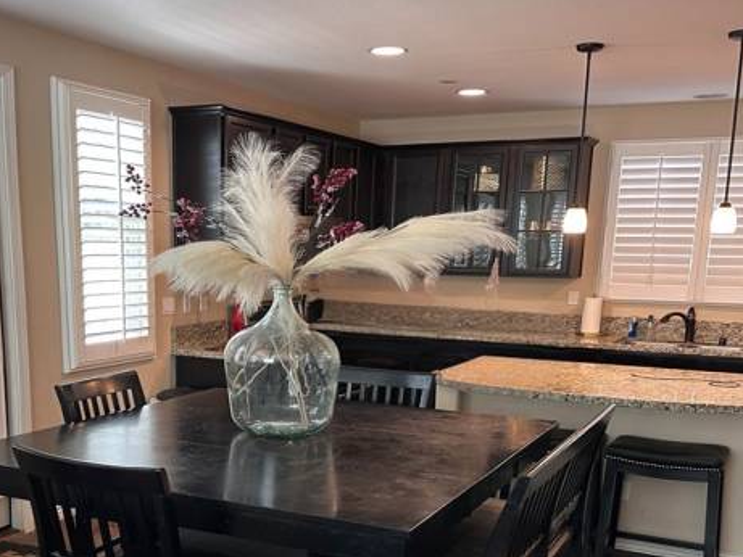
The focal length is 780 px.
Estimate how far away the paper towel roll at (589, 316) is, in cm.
559.8
